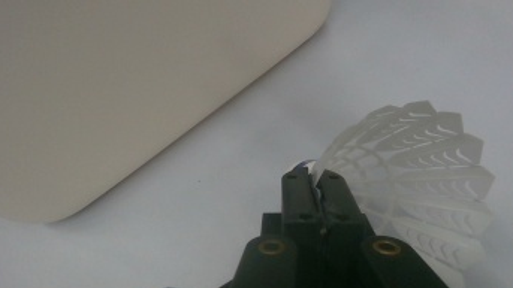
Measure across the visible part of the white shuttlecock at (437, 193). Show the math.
Real size ≈ 8.3 cm
Edges: (367, 118), (479, 238)
Size in pixels = √((479 − 367)² + (238 − 118)²) = 164 px
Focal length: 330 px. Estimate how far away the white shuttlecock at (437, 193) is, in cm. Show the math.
Distance from the camera = focal length × real size ÷ size in pixels = 330 × 8.3 ÷ 164 = 16.7 cm
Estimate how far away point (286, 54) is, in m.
0.21
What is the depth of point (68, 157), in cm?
14.9
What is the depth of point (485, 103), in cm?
19.7
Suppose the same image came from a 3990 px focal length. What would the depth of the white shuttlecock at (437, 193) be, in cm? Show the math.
Distance from the camera = focal length × real size ÷ size in pixels = 3990 × 8.3 ÷ 164 = 201.9 cm
